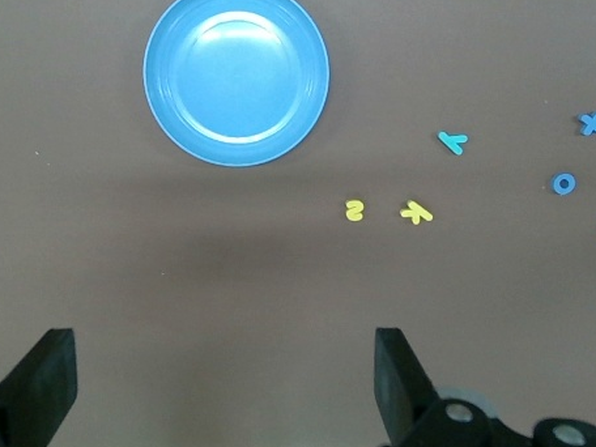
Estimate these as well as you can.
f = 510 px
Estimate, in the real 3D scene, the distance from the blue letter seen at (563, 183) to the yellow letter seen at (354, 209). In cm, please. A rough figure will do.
24

